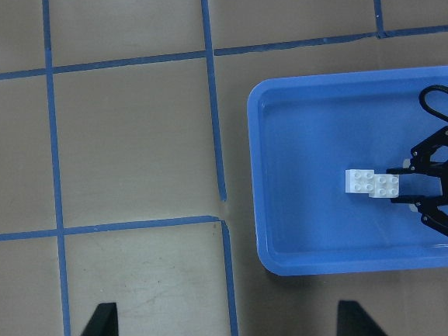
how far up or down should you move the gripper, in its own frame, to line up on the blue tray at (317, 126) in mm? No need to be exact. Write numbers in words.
up: ninety-one millimetres
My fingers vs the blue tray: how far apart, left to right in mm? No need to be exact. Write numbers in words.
right: one hundred fifty-three millimetres
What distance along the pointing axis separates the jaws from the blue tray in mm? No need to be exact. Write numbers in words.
three hundred sixty-two millimetres
